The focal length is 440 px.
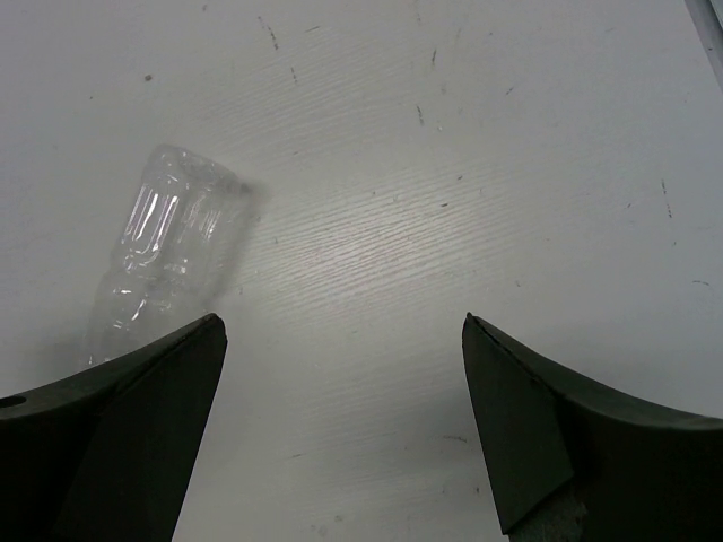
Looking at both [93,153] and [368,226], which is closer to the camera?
[368,226]

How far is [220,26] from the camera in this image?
354 mm

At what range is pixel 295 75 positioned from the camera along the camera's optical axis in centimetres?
34.0

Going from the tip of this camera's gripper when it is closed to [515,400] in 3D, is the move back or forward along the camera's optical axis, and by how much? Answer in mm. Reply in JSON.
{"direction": "back", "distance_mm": 49}

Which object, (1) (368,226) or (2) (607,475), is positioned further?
(1) (368,226)

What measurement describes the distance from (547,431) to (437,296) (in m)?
0.227

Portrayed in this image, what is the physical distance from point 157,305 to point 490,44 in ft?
1.045

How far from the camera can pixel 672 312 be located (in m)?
0.281

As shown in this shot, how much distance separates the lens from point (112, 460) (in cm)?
8.2

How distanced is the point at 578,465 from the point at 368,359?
9.72 inches

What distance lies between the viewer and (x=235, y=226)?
0.341 m

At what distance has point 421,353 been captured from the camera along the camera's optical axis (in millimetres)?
309

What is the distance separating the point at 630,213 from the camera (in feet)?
0.950

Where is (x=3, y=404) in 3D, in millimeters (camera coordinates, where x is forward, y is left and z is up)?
(76, 62, -22)

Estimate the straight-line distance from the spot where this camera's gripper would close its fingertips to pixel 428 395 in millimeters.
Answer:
177

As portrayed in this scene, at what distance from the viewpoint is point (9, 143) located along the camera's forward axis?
385 millimetres

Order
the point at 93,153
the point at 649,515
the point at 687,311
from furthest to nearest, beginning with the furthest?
the point at 93,153 → the point at 687,311 → the point at 649,515

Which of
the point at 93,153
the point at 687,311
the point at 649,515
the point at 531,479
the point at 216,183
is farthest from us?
the point at 93,153

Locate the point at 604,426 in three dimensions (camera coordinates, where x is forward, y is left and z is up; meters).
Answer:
(0.065, -0.036, -0.022)

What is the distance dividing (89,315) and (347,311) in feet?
0.711

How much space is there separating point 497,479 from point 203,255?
288 mm

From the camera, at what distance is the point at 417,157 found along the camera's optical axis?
0.318 m

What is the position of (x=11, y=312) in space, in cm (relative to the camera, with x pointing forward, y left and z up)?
(37.4, 30.0, -2.9)

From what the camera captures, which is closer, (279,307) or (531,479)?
(531,479)

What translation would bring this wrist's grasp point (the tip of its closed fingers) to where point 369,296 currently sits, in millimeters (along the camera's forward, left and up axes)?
(168, -12, 3)

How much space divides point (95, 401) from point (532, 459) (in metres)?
0.085

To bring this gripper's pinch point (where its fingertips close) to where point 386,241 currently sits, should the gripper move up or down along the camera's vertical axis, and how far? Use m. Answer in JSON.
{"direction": "up", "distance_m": 0.043}
